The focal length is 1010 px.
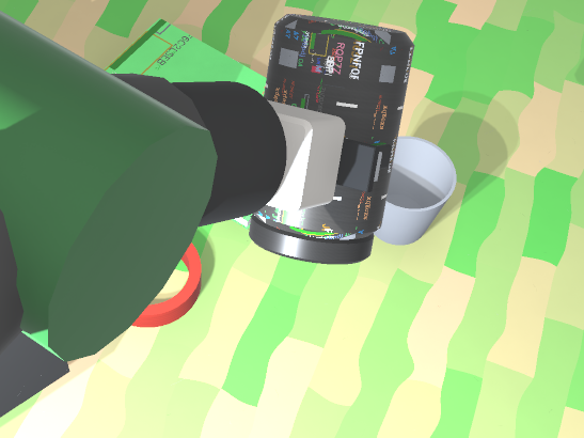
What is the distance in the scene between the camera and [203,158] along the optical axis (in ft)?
1.252

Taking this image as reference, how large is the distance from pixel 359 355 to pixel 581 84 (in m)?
0.425

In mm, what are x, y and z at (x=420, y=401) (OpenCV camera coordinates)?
(114, 162, 896)

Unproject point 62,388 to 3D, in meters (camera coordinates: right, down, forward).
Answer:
(-0.202, 0.149, 0.880)

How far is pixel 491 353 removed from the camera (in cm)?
92.7

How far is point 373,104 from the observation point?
0.546 metres

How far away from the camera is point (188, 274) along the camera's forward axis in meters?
0.952

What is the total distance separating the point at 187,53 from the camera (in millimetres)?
1084

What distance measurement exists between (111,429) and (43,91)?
0.569 m

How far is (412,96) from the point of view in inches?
42.98

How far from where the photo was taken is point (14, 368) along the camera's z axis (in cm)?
74.4

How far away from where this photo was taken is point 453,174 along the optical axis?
939 mm

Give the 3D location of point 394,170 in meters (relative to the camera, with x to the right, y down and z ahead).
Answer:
(0.100, -0.048, 0.988)

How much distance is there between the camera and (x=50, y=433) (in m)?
0.856
